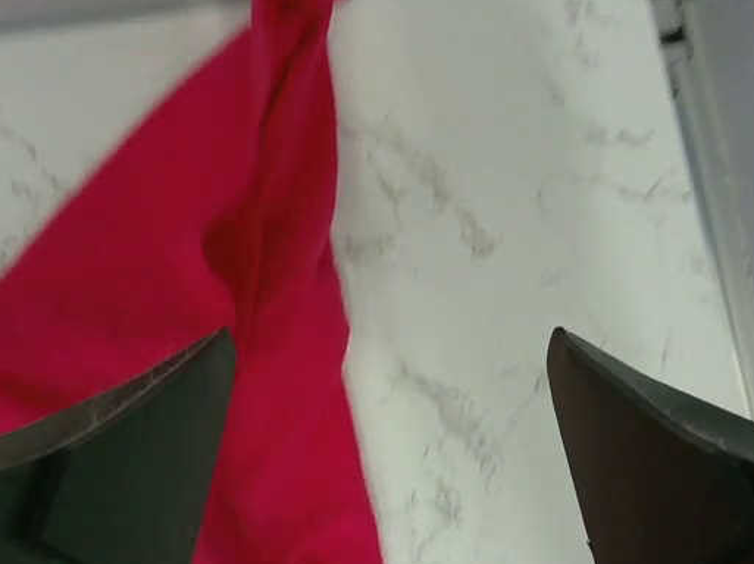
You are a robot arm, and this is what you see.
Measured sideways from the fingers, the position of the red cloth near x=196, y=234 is 8 centimetres left.
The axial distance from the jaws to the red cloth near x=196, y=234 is 8 centimetres.
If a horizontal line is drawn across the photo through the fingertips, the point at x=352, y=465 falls below it.
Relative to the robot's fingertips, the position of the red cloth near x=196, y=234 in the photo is higher.
